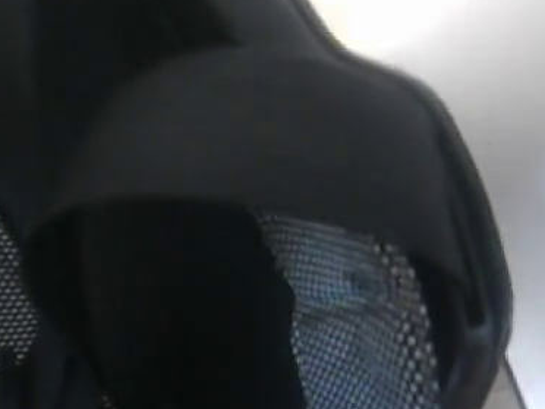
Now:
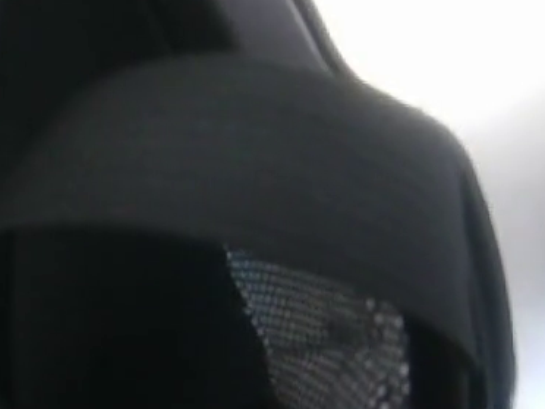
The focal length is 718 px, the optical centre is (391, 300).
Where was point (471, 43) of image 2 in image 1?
[429, 23]
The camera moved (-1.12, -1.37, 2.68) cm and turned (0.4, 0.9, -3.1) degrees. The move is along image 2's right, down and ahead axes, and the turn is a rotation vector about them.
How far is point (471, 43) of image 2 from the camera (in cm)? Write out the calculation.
Same point in image 1: (429, 23)
Lens distortion: small
Corrected for the turn = (429, 23) rotated by (-0.4, -0.9, 3.1) degrees = (432, 31)
Parallax in x = 432 - 471 = -39 px
Pixels from centre = 432 - 391 = 41 px
Depth = (focal length * move right - pixels from centre * move ahead) / parallax = (718 * (-1.12) - 41 * 2.68) / (-39) = (-804.16 - 109.88) / (-39) = -914.04 / (-39) = 23.4 cm
